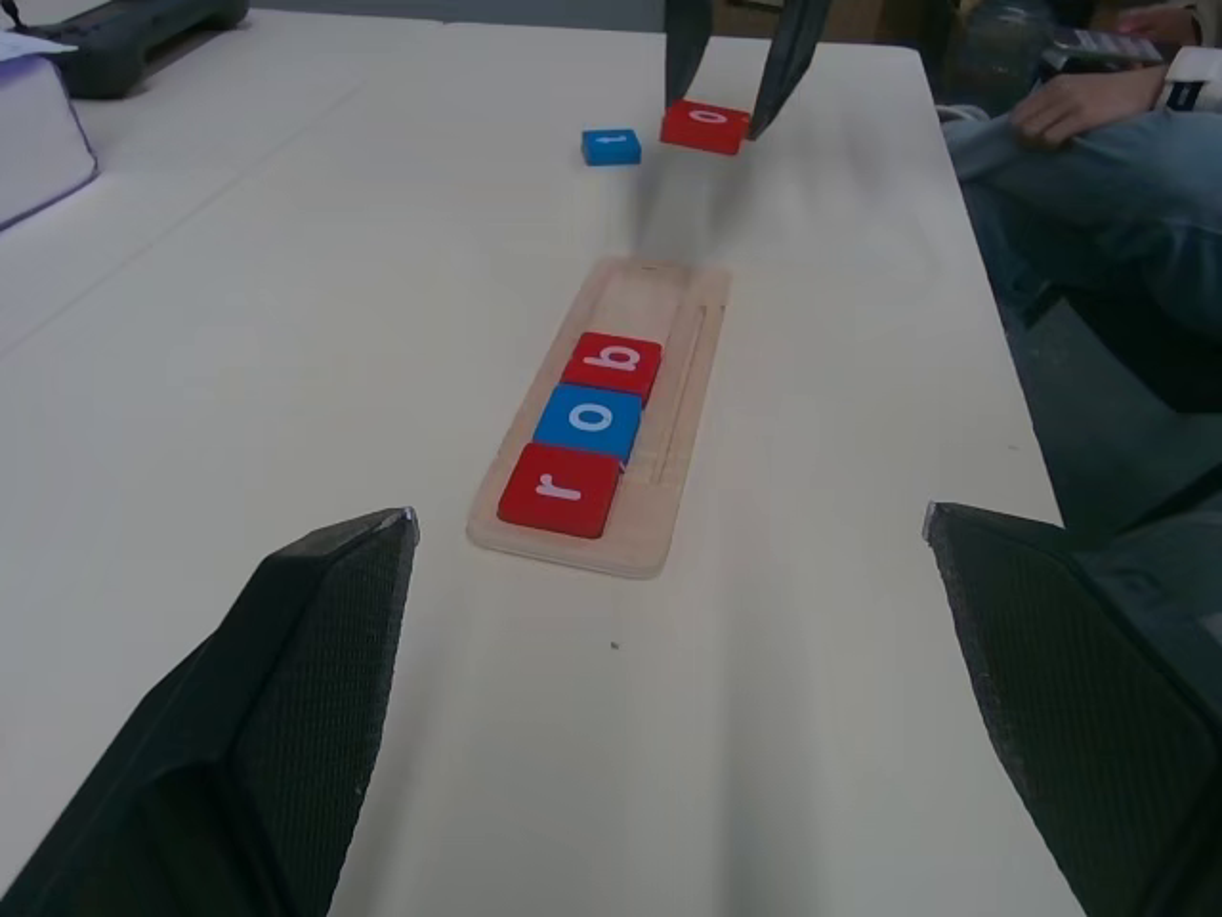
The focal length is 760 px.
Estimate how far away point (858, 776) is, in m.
0.178
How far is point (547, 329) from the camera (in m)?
0.305
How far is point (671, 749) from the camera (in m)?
0.182
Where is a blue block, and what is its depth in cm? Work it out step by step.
Pixel: (613, 146)
Edge pixels: (581, 147), (640, 147)
Size in pixels = 640 - 581 = 59 px
Real size ≈ 3.3 cm
Distance from the camera = focal length · real size / size in pixels = 760 · 3.3 / 59 = 42.5 cm
